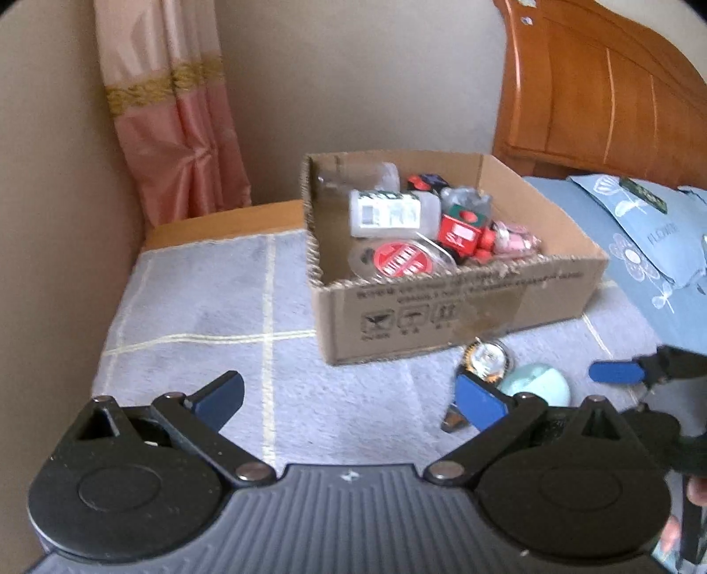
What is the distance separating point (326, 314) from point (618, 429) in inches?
6.46

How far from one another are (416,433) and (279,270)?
19.8 cm

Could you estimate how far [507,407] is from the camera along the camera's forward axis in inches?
3.78

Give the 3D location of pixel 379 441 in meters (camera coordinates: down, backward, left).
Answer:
(0.093, -0.197, -0.019)

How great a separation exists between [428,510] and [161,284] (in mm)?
331

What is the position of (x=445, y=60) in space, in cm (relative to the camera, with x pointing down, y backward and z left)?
(-63.8, -69.3, -25.7)

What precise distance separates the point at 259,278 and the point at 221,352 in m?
0.089

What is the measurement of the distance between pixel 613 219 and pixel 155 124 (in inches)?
40.40

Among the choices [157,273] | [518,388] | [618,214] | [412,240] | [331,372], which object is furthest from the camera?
[618,214]

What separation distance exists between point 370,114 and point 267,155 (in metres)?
0.307

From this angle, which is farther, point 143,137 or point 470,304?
point 143,137

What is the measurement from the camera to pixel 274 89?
2.370 ft

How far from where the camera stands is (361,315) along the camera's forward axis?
0.668 feet

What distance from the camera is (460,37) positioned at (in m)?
0.642

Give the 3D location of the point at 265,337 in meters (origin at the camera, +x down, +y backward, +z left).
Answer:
(0.032, -0.257, 0.068)

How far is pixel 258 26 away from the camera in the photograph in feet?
1.944

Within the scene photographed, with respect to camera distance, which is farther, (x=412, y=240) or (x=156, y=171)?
(x=156, y=171)

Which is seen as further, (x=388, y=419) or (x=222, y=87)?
(x=222, y=87)

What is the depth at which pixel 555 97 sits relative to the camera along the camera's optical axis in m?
0.602

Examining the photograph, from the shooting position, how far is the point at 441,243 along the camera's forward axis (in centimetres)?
29.0

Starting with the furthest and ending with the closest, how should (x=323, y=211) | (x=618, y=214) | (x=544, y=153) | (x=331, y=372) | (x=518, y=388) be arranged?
1. (x=544, y=153)
2. (x=618, y=214)
3. (x=323, y=211)
4. (x=331, y=372)
5. (x=518, y=388)

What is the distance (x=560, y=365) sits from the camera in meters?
0.232

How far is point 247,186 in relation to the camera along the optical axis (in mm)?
727
